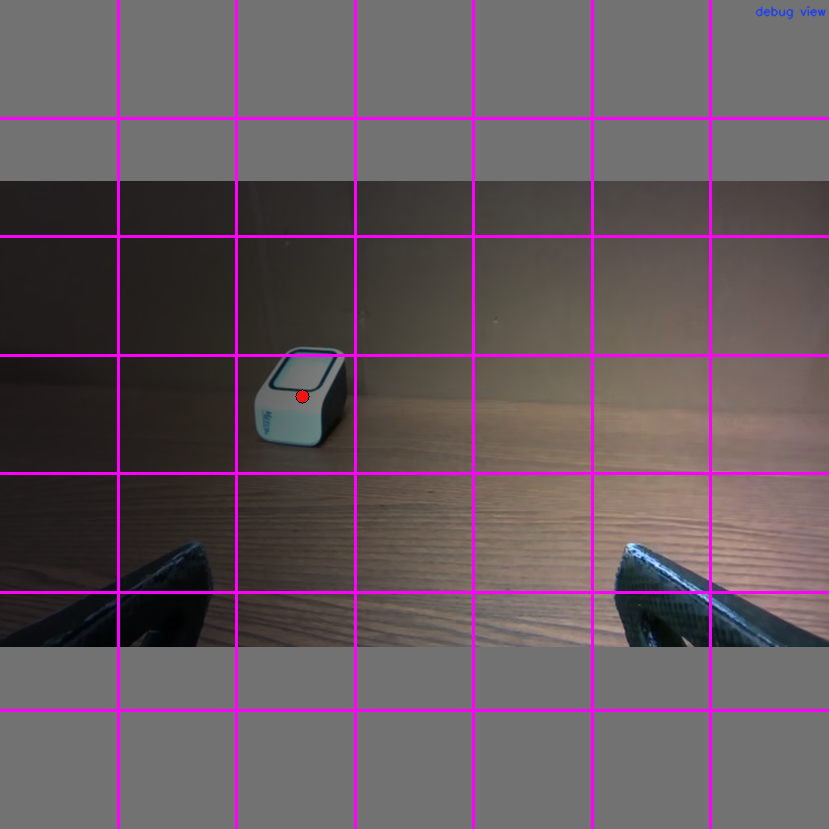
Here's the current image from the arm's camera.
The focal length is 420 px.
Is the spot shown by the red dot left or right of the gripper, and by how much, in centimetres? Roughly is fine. 13 centimeters to the left
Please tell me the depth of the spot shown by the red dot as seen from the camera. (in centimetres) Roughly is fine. 50 centimeters
